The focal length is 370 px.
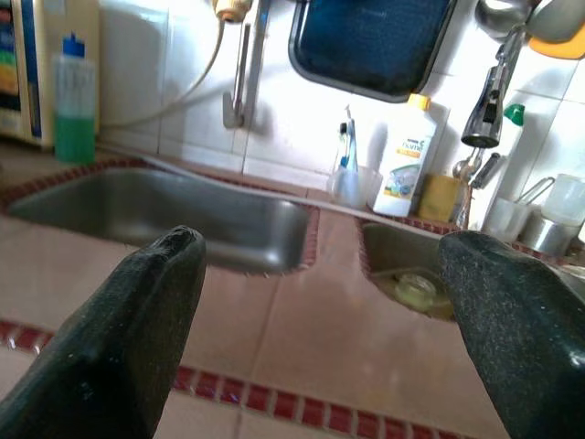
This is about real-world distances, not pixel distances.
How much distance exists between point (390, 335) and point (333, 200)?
367 mm

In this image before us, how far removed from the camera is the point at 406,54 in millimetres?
645

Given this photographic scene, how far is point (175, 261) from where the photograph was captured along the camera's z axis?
0.08 meters

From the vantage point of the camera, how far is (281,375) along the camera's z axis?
28.0 centimetres

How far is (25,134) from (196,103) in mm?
306

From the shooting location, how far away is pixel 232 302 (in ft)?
1.16

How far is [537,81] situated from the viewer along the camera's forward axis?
0.67 m

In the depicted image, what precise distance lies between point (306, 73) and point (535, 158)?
0.48 m

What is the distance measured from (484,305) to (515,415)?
2.1 cm

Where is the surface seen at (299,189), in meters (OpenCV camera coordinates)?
(0.017, -0.053, 0.761)

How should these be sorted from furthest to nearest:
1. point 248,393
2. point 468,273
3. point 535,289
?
point 248,393
point 468,273
point 535,289

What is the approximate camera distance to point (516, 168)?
723 mm

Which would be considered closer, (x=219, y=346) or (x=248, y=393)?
(x=248, y=393)

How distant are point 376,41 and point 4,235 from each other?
61.8 cm

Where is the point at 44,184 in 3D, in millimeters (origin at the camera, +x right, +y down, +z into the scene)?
(-366, -46, 539)

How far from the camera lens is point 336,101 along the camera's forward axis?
72.9 cm

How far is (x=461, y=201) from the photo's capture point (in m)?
0.73

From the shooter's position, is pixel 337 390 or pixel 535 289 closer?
pixel 535 289

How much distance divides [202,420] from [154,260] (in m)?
0.23

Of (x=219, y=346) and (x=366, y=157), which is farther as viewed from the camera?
(x=366, y=157)

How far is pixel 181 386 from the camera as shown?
0.844 feet

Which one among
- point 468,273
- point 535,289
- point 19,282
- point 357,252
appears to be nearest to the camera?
point 535,289

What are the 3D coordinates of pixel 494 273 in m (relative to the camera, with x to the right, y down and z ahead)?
(0.043, 0.012, 0.077)
